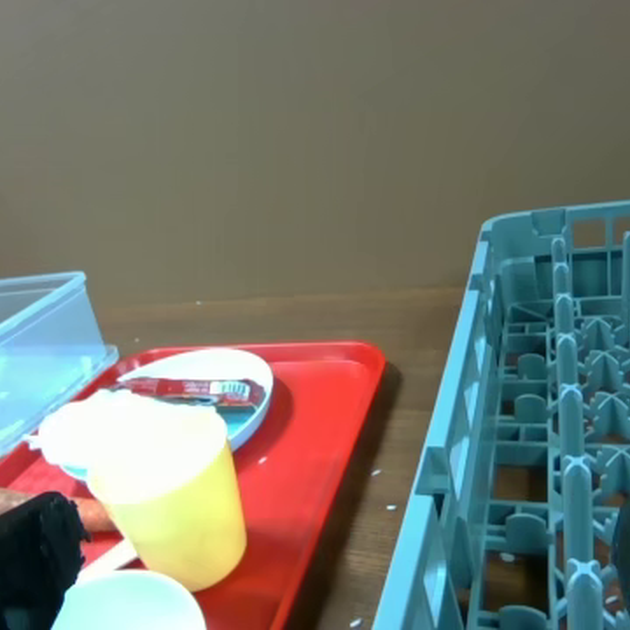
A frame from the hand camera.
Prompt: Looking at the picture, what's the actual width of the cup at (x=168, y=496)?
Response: I'd say 2.5in.

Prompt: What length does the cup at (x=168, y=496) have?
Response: Maybe 3.8in.

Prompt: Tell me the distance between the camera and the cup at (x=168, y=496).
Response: I'd estimate 11.0in.

